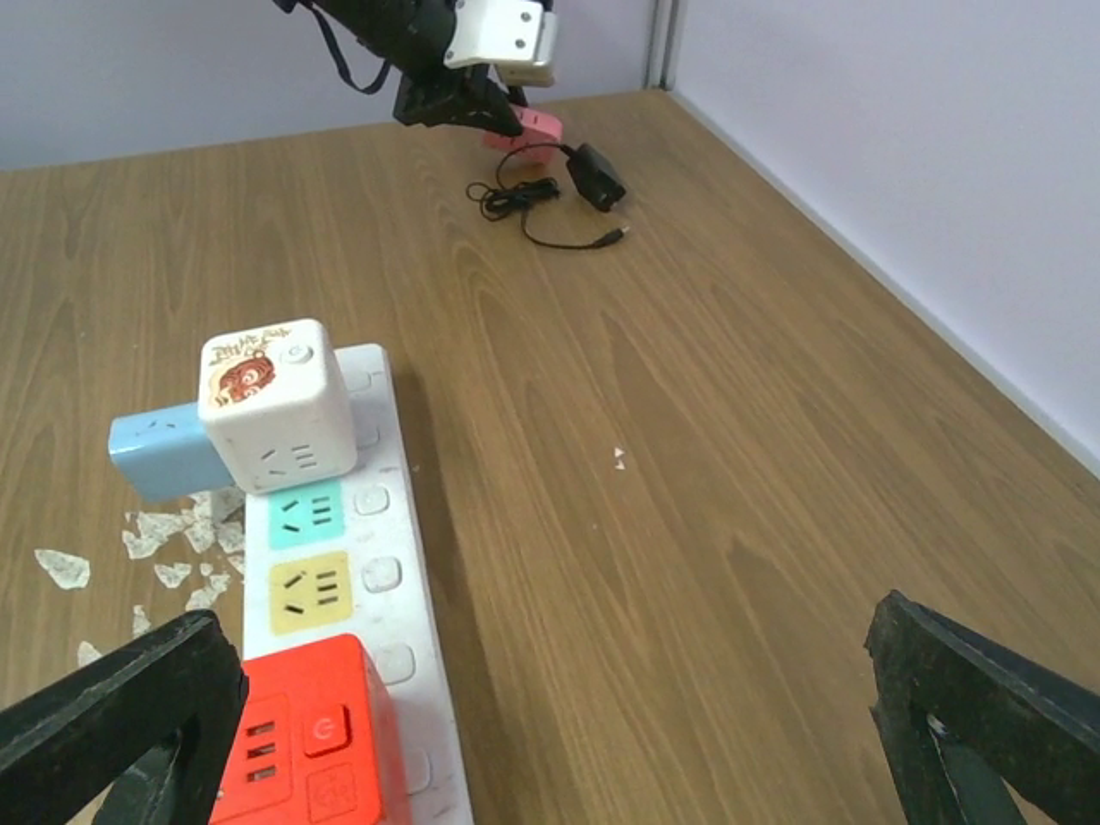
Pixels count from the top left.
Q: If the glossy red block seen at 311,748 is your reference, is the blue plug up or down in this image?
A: Up.
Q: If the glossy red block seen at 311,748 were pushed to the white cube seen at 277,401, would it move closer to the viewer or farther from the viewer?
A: Farther.
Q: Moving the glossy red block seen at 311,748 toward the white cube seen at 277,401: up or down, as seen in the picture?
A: Up.
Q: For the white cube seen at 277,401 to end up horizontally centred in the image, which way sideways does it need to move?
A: Right.
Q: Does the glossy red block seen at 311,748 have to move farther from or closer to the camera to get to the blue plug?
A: Farther.
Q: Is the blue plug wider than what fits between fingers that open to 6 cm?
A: No.
